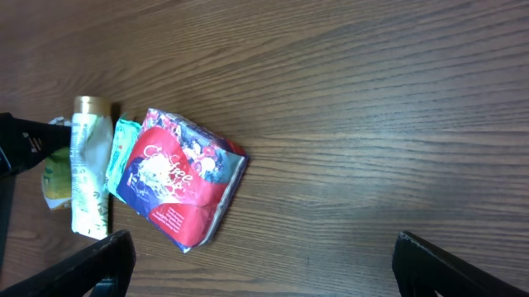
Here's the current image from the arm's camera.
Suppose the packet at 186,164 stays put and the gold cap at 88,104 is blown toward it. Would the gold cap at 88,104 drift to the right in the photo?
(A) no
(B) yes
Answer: B
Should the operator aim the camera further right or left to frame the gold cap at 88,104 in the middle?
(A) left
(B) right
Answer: A
